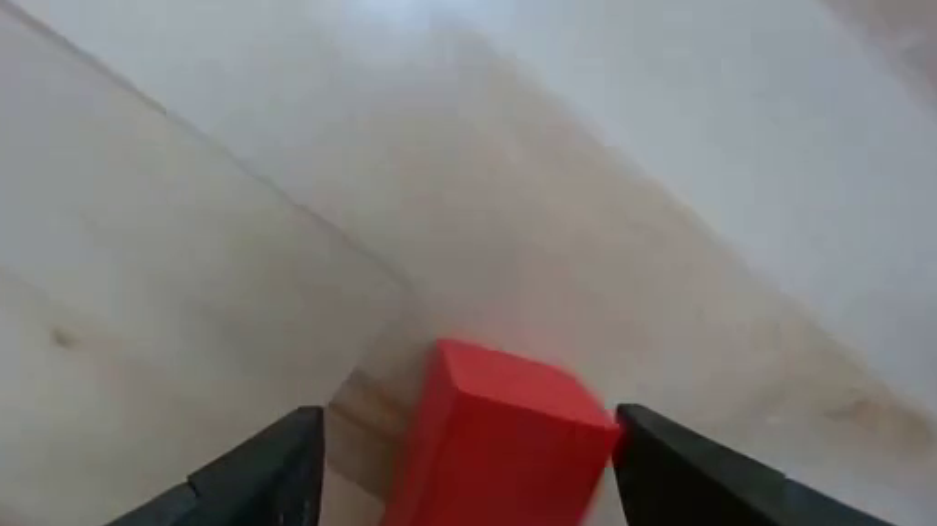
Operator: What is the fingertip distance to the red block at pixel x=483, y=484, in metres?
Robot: 0.012 metres.
